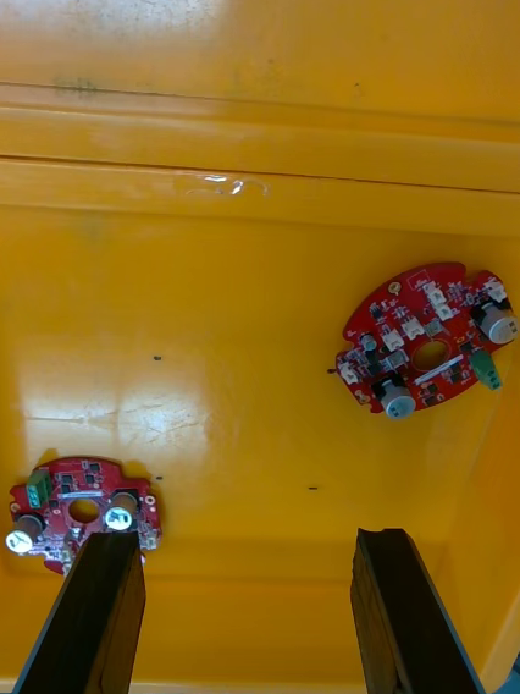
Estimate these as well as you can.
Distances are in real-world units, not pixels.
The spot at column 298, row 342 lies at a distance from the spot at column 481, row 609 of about 199mm.
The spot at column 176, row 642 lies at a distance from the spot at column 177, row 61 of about 329mm.
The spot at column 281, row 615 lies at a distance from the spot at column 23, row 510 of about 182mm.
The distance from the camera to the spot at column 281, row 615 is 331mm.
